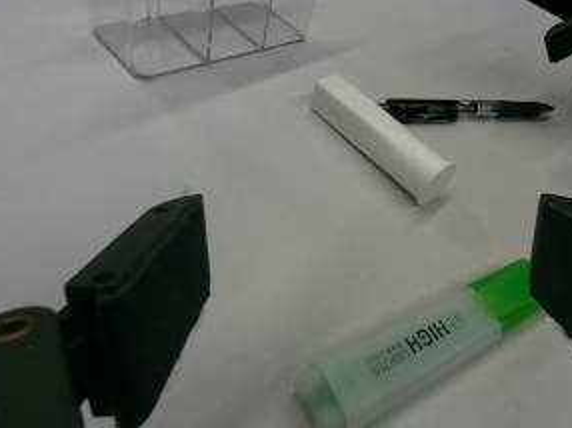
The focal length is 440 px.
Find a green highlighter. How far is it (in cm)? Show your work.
Pixel: (423, 343)
Opposite edges: (404, 312), (437, 378)
Span in pixels = √((437 - 404)² + (378 - 312)²) = 74 px
Actual span ≈ 2.5 cm
Distance = focal length × actual span / span in pixels = 440 × 2.5 / 74 = 14.9 cm
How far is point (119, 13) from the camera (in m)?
0.22
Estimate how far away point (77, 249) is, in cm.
16.0
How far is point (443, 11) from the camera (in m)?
0.42
